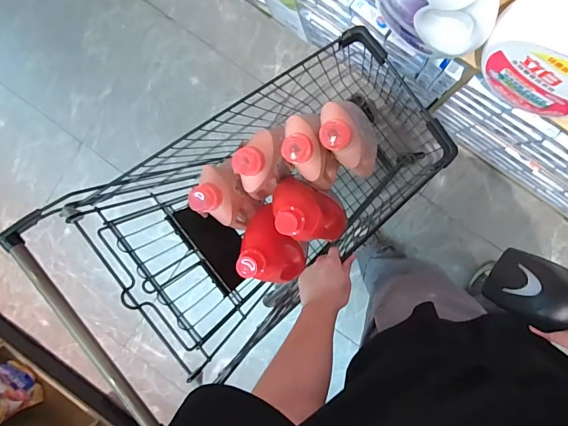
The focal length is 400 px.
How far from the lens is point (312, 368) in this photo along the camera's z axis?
528 mm

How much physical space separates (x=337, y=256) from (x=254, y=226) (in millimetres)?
270

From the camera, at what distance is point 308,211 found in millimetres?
858

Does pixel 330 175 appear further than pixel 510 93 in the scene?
Yes

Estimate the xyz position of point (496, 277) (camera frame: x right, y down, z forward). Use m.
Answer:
(0.239, 0.073, 0.431)

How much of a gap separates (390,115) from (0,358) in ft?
6.427

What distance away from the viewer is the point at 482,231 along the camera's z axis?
1493 mm

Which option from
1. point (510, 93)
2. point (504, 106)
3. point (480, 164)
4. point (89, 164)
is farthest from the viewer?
point (89, 164)

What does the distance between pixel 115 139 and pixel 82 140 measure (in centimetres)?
18.8

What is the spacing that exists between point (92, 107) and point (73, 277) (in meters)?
0.781

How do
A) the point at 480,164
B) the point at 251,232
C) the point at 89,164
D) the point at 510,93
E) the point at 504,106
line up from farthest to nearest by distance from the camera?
the point at 89,164, the point at 480,164, the point at 251,232, the point at 504,106, the point at 510,93

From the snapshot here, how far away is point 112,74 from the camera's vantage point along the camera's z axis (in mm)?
1800

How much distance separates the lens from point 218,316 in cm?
85.1

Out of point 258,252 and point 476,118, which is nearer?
point 258,252

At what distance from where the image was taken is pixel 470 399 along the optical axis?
354 millimetres

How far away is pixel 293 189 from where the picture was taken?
90.4cm

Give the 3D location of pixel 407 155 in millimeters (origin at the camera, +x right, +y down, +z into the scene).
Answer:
(319, -147, 1001)

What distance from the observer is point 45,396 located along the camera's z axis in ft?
5.962

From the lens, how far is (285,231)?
778mm

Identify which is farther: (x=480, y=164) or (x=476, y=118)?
(x=480, y=164)

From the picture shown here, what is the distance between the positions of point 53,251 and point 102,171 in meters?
0.499

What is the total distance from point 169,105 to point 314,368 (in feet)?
4.784

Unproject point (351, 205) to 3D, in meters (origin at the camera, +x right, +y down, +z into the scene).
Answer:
(0.189, -0.020, 1.096)
